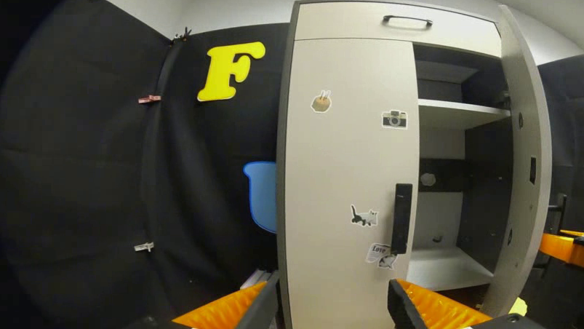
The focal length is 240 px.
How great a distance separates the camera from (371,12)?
41.7 cm

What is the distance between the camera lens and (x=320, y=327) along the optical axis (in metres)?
0.445

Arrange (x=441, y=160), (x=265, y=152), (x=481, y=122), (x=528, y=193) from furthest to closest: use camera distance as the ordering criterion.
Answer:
(x=265, y=152) > (x=441, y=160) > (x=481, y=122) > (x=528, y=193)

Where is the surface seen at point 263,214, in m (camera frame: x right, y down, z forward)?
(-0.110, 0.210, 0.854)

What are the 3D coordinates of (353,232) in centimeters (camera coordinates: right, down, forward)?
(11.6, 15.1, 42.4)

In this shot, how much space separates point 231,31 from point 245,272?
4.004 feet

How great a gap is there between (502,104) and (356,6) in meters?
0.442

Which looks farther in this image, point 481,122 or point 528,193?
point 481,122

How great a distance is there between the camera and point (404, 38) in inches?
15.74

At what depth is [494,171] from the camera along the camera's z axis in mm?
417

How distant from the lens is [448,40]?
0.373 metres

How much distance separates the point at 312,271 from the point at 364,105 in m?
0.399

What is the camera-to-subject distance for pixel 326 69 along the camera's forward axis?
1.429 ft

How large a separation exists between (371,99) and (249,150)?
0.563m

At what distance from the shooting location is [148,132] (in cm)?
87.8

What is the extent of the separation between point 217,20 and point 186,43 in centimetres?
21.2

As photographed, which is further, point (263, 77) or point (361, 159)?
point (263, 77)

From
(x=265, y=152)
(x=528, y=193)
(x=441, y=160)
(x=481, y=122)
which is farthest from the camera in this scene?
(x=265, y=152)

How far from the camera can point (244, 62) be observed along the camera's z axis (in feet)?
2.914

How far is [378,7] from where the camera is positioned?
0.413 meters

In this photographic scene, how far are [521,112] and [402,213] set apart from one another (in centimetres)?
36.3

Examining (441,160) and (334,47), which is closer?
(334,47)

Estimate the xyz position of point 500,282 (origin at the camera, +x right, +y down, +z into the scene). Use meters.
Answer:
(0.457, 0.302, 0.296)
